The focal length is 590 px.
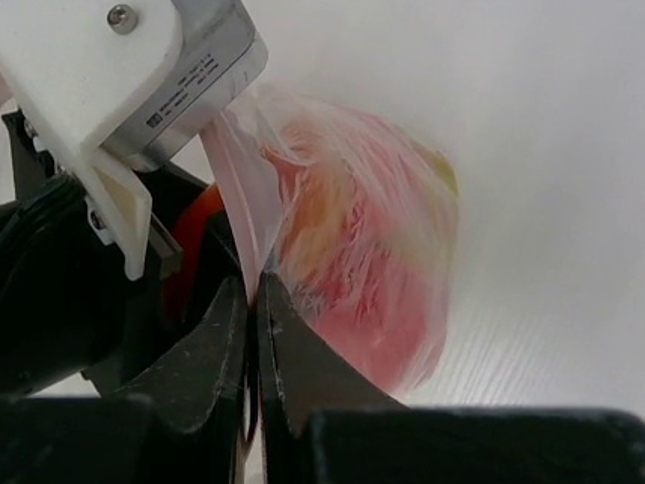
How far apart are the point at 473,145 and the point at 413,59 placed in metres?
0.079

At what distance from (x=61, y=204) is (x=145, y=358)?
0.051 m

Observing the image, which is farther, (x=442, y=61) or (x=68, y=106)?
(x=442, y=61)

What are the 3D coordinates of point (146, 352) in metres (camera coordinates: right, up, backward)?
(-0.051, -0.032, -0.168)

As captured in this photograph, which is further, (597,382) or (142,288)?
(597,382)

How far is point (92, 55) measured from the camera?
109 millimetres

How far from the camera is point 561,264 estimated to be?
43.3 cm

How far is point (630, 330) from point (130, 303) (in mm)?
384

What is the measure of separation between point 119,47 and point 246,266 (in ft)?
0.181

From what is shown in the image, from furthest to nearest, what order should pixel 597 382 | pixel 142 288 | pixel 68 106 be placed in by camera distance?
pixel 597 382 > pixel 142 288 > pixel 68 106

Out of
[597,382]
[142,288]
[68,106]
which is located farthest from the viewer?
[597,382]

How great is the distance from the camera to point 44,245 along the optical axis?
151 mm

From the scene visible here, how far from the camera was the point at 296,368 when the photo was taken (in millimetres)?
89

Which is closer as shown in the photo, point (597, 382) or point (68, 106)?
point (68, 106)

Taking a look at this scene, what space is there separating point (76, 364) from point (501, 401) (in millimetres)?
338

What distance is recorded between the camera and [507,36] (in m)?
0.442

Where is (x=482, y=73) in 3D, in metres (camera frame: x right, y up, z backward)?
(0.119, 0.126, -0.442)

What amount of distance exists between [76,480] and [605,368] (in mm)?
455

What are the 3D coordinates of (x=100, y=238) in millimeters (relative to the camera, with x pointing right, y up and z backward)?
(-59, 1, -153)

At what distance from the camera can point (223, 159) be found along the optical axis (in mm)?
141

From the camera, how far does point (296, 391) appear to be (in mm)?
80

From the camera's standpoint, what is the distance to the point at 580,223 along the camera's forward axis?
0.434m

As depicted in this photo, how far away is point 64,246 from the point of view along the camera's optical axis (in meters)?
0.155
